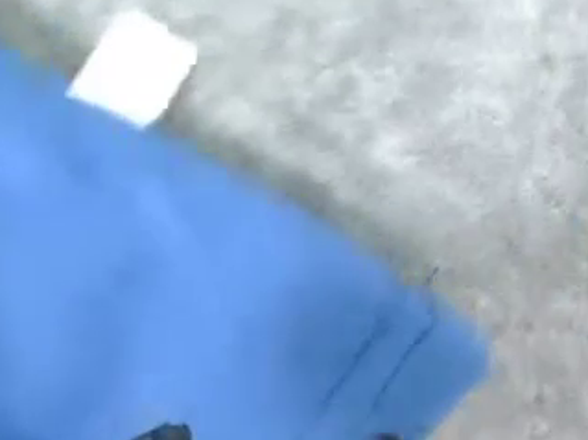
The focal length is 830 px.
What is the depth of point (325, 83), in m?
0.14
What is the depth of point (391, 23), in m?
0.14
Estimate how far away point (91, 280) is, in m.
0.14
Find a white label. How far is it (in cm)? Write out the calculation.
Location: (129, 67)
Opposite edges: (109, 111), (163, 24)
Size in the image = √((163 − 109)² + (111 − 24)²) = 102 px
True size ≈ 1.7 cm
Distance from the camera = focal length × true size / size in the image = 830 × 1.7 / 102 = 13.8 cm
